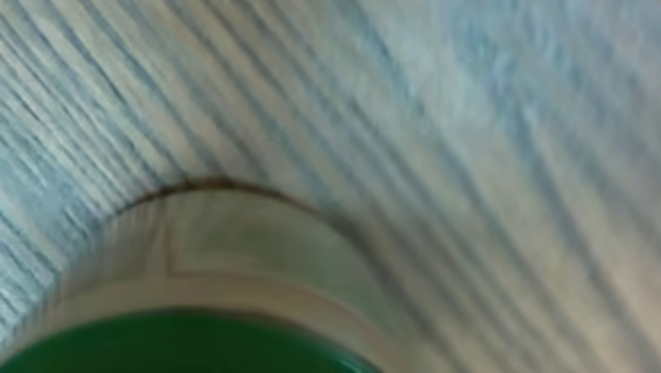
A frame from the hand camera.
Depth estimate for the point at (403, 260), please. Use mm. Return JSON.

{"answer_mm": 144}

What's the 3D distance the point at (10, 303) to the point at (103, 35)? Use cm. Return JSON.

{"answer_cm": 5.5}

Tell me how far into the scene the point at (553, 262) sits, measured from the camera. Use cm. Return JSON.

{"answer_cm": 14.7}

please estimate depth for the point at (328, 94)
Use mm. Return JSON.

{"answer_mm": 136}

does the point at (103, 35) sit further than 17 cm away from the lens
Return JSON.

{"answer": false}

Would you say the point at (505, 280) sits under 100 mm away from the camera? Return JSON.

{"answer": false}

